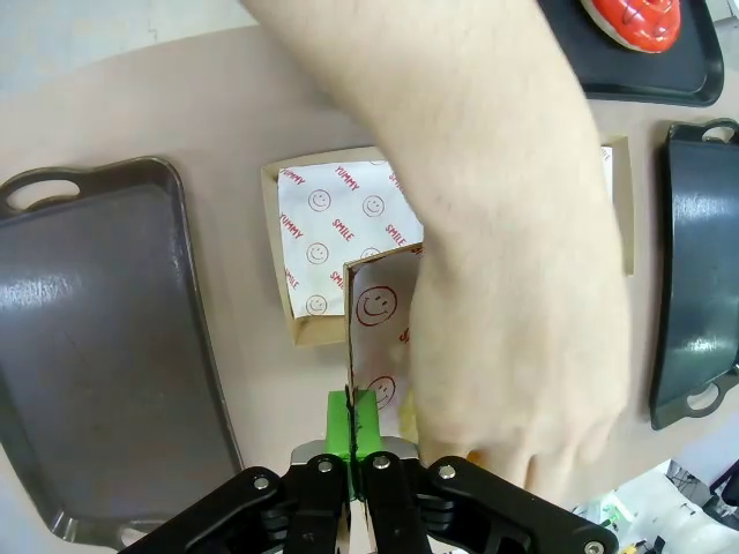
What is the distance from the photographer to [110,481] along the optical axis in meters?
0.355

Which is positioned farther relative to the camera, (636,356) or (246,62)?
(636,356)

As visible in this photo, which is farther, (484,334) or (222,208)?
(222,208)

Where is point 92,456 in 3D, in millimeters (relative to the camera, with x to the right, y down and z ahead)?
(-279, 178, 347)

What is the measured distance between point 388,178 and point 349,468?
0.893 feet

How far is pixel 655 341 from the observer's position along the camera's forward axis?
43.5 centimetres

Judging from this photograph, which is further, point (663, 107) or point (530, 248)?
point (663, 107)

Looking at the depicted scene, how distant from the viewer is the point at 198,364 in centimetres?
34.6

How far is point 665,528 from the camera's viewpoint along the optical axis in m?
0.528

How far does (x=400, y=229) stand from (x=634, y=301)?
300 millimetres

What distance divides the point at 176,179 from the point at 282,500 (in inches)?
10.56

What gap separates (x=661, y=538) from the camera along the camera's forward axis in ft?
1.726

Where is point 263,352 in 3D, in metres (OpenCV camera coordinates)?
(-0.086, 0.059, 0.358)

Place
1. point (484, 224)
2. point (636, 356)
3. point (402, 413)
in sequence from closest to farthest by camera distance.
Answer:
1. point (484, 224)
2. point (402, 413)
3. point (636, 356)

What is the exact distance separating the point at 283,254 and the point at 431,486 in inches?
10.66

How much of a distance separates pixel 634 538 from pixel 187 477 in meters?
0.827

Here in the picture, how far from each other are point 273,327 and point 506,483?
28.6cm

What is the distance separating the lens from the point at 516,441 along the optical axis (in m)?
0.144

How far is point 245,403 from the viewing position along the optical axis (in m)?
0.365

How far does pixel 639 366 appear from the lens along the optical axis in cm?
44.0

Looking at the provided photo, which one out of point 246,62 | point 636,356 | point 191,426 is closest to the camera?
point 246,62

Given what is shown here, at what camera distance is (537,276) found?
0.124 meters

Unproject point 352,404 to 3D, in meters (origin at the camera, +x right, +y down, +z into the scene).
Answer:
(-0.003, 0.040, 0.137)
